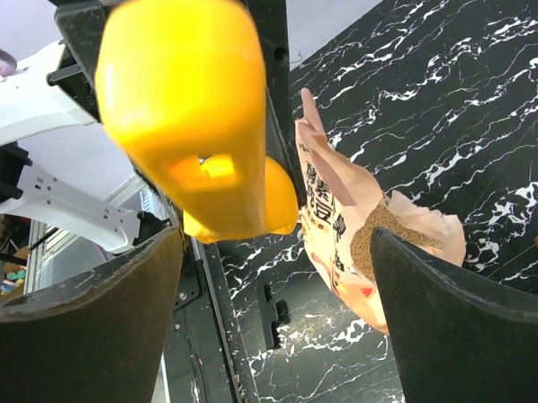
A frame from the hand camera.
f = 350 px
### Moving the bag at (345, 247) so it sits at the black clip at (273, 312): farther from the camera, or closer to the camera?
Farther

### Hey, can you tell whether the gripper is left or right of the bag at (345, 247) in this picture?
Left

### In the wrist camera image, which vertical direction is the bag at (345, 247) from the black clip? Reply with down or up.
Up

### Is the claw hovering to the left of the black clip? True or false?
False

